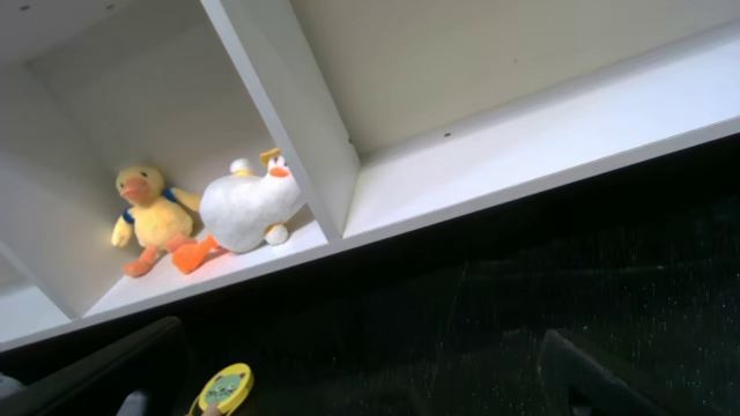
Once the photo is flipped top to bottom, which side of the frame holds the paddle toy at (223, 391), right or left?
Left.
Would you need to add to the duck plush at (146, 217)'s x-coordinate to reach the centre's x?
Yes.
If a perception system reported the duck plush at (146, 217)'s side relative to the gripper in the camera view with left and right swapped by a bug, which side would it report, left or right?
Right.
